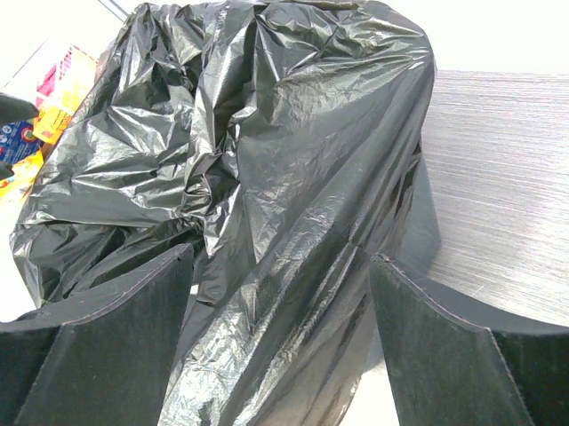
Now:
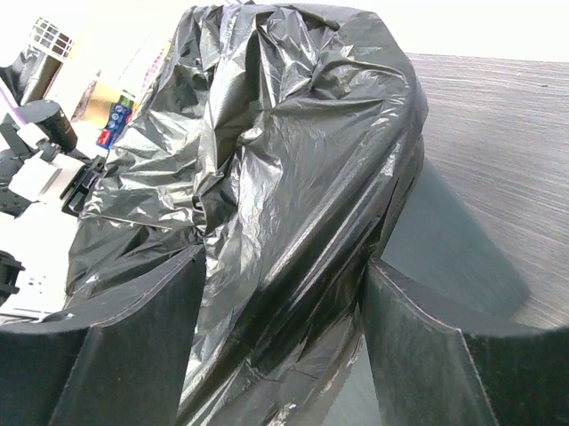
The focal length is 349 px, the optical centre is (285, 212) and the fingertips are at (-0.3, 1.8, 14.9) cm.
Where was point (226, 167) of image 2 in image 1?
[221, 146]
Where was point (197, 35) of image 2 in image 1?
[161, 32]
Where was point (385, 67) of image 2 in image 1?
[406, 30]
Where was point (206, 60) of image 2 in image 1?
[182, 55]
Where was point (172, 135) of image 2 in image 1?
[137, 132]
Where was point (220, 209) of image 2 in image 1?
[222, 184]
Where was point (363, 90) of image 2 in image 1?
[385, 50]
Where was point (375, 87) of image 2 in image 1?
[398, 46]
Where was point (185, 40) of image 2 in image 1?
[150, 35]
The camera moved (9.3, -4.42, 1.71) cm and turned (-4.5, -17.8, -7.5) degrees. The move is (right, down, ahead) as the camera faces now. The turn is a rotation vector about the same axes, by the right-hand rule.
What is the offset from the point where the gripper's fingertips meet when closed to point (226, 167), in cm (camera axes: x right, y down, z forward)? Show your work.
Same point in image 1: (221, 146)
Lens distortion: small
Corrected for the turn = (221, 146) rotated by (4.5, 17.8, 7.5) degrees = (341, 117)
Parallax in x = 341 - 226 = 115 px
Pixels from centre = 341 - 285 = 56 px
Depth = (focal length * move right - pixels from centre * move ahead) / parallax = (349 * 9.3 - 56 * 1.71) / 115 = (3245.7 - 95.76) / 115 = 3149.94 / 115 = 27.4 cm
Right of the camera = (x - centre x) * depth / focal length = (226 - 285) * 27.4 / 349 = -4.6 cm
Down from the camera = (y - centre y) * depth / focal length = (167 - 212) * 27.4 / 349 = -3.5 cm
Offset = (right, down, depth) - fingertips = (-4.6, -3.5, 27.4) - (-0.3, 1.8, 14.9) = (-4.3, -5.3, 12.5) cm
Between the fingers? no
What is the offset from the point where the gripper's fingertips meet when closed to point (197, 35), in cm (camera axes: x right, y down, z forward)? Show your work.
Same point in image 1: (161, 32)
Lens distortion: small
Corrected for the turn = (161, 32) rotated by (4.5, 17.8, 7.5) degrees = (297, -2)
Parallax in x = 297 - 197 = 100 px
Pixels from centre = 297 - 285 = 12 px
Depth = (focal length * move right - pixels from centre * move ahead) / parallax = (349 * 9.3 - 12 * 1.71) / 100 = (3245.7 - 20.52) / 100 = 3225.18 / 100 = 32.3 cm
Right of the camera ≈ -8.2 cm
Down from the camera ≈ -16.6 cm
Offset = (right, down, depth) - fingertips = (-8.2, -16.6, 32.3) - (-0.3, 1.8, 14.9) = (-7.9, -18.4, 17.4) cm
Between the fingers? no
